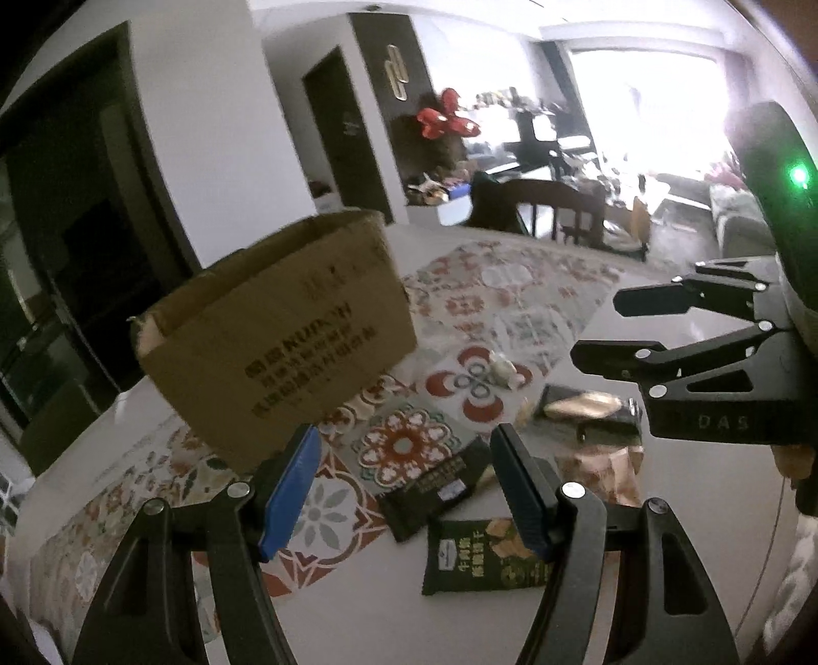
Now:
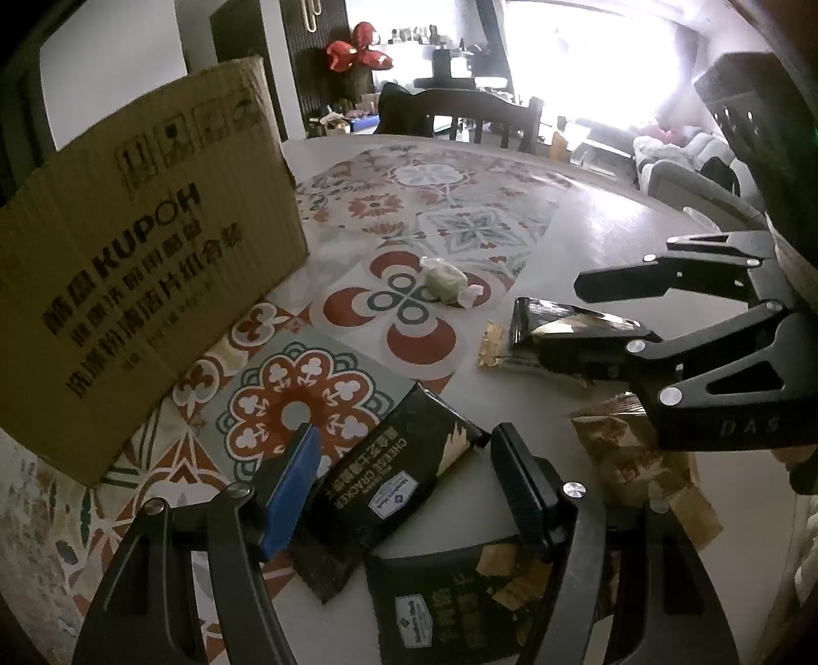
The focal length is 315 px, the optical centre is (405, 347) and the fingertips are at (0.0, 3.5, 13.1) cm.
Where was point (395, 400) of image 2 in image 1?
[462, 441]
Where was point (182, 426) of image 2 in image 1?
[326, 446]
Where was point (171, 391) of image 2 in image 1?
[317, 423]
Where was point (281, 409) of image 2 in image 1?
[395, 441]
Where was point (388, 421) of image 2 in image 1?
[458, 453]
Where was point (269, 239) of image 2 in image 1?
[392, 335]
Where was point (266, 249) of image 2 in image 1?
[389, 342]
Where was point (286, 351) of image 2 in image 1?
[400, 408]
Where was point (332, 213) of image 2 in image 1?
[433, 309]
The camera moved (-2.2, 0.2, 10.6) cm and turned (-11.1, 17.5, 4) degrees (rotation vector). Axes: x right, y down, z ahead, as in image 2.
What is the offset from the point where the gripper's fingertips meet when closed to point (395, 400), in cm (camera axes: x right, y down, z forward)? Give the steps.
In image 1: (462, 441)
Lens distortion: too large to triangulate
Depth ≈ 14.0 cm
Right of the camera = (x − centre x) × depth / focal length = (395 − 405) × 14.0 / 315 = -0.4 cm
Down from the camera = (y − centre y) × depth / focal length = (400 − 347) × 14.0 / 315 = 2.4 cm
From the fingertips = (right, down, depth) − fingertips = (-0.4, 2.4, 14.0) − (0.0, 3.5, 13.1) = (-0.4, -1.1, 0.9) cm
Between the fingers? maybe
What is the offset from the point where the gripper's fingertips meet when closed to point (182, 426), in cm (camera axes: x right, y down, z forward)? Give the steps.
In image 1: (326, 446)
Lens distortion: too large to triangulate
Depth ≈ 13.7 cm
Right of the camera ≈ -12.2 cm
Down from the camera ≈ 4.3 cm
From the fingertips = (right, down, depth) − fingertips = (-12.2, 4.3, 13.7) − (0.0, 3.5, 13.1) = (-12.2, 0.8, 0.6) cm
Between the fingers? no
